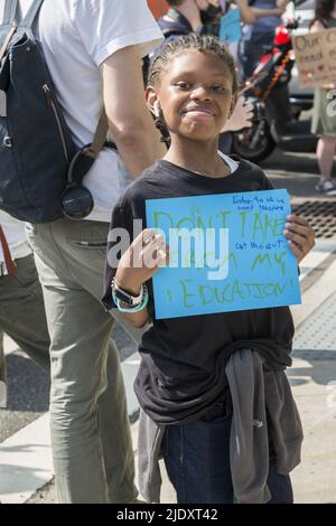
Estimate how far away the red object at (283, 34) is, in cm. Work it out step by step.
Edges: (282, 24), (282, 45)
True span: about 18.5 cm
Apparent span = 45 - 24 = 21 px
Focal length: about 1030 px
Depth = focal length * true span / apparent span = 1030 * 18.5 / 21 = 907.4 cm
